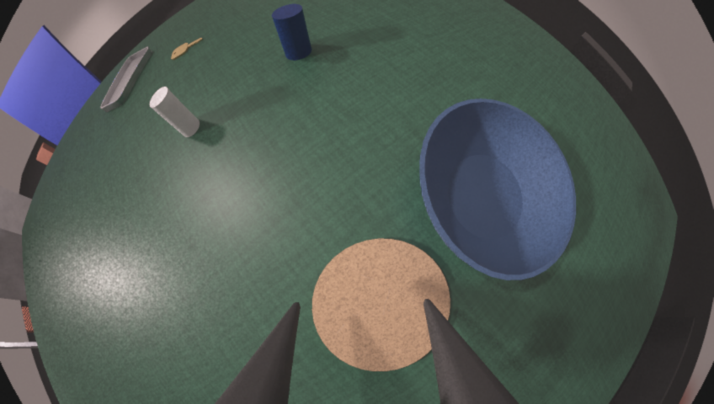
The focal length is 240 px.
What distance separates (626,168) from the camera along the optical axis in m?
0.167

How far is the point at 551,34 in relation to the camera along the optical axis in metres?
1.170

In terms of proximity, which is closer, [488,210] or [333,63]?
[488,210]

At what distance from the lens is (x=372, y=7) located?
23.3 cm

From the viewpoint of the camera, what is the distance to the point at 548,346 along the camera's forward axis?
0.425 feet

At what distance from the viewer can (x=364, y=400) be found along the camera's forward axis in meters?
0.129

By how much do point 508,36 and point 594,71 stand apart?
1.492 metres

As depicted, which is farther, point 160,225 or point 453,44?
point 453,44

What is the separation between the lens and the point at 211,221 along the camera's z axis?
0.548 feet

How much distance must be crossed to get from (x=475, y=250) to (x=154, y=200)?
10.70 inches

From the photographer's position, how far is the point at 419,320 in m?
0.141

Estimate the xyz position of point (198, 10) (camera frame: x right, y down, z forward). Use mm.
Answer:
(-284, -343, 272)

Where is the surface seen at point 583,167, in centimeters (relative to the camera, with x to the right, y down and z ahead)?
(22.9, -3.5, 16.9)

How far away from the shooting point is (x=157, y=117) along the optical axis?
202 millimetres

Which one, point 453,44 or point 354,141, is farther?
point 453,44

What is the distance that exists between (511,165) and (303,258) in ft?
0.566

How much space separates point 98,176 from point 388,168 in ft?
1.201
